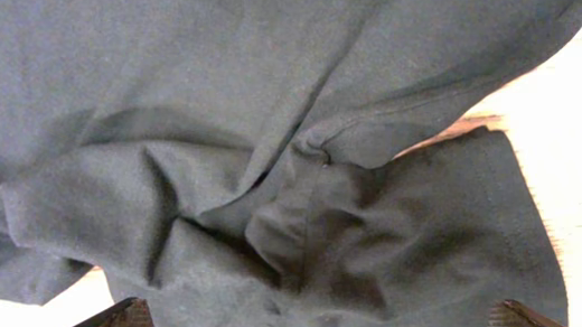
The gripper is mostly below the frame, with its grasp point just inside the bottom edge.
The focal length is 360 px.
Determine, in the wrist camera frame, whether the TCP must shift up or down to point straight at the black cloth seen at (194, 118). Up
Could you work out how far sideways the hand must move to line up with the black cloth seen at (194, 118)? 2.8 inches to the left
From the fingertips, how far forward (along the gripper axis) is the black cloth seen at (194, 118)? 5.1 inches
